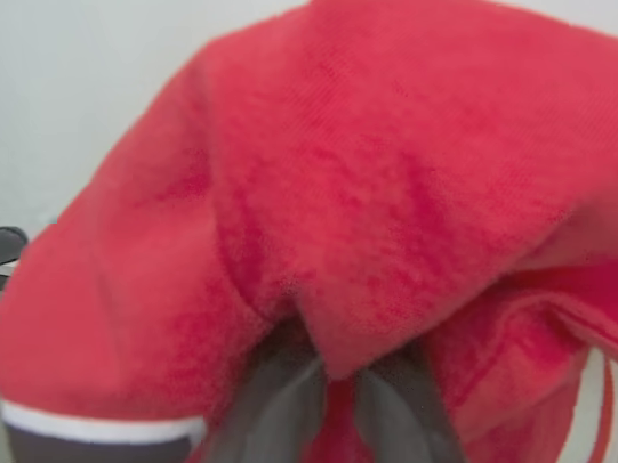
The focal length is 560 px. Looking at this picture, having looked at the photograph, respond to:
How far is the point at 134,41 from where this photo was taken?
69.2 centimetres

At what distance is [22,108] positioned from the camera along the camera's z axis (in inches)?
32.08

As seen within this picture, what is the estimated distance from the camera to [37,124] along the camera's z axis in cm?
82.0

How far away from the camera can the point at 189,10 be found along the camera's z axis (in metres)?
0.645

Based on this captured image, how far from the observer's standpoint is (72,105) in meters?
0.778

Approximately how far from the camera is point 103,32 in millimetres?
700

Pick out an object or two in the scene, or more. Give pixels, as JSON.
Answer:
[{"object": "cloth", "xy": [487, 172]}]
